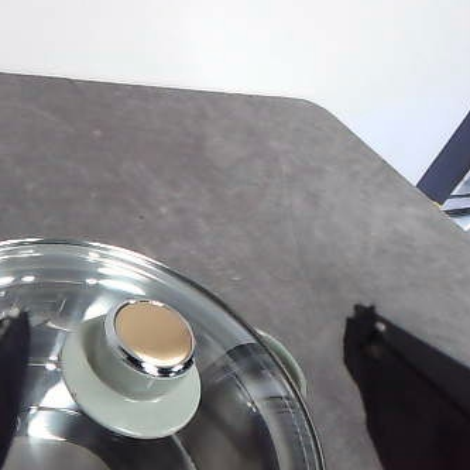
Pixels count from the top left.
Q1. Straight-line distance, gripper fingertips to the lid in metres? Digits only.
A1. 0.167

